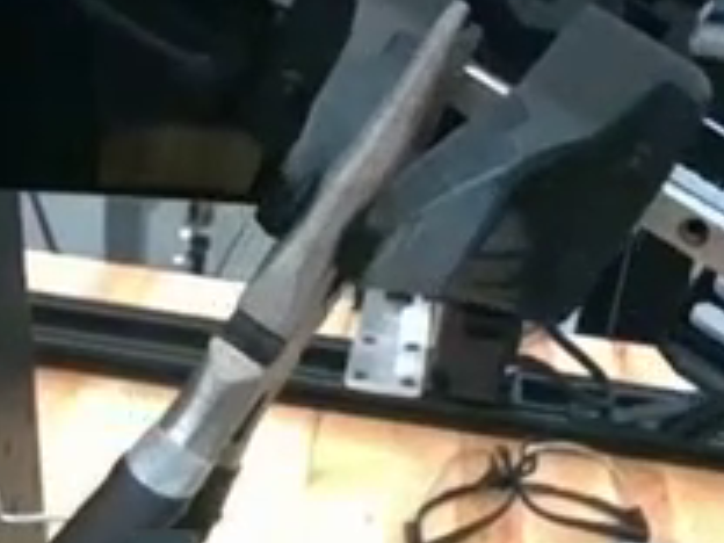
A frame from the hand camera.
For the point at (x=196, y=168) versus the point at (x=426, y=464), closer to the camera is the point at (x=196, y=168).
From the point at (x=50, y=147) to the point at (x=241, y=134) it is 0.049 meters.
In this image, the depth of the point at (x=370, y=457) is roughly 0.698 meters.
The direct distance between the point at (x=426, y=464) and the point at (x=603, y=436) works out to 0.127 meters.
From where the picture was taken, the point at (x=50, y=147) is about 0.291 meters away.
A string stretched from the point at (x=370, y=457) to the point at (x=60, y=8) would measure 0.464 meters.
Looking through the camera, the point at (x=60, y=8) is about 0.277 meters away.
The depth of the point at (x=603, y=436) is 0.736 meters.
